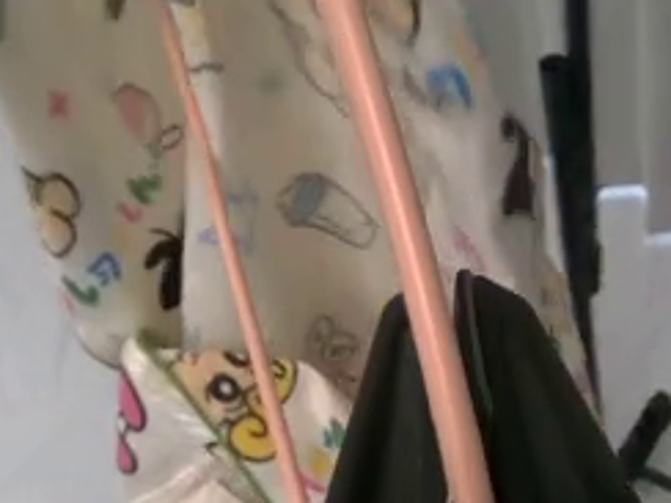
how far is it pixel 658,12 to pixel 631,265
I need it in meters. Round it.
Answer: 0.4
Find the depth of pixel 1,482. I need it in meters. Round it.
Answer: 1.6
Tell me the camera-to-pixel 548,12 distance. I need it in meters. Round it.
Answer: 1.5
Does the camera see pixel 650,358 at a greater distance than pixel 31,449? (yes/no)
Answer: no
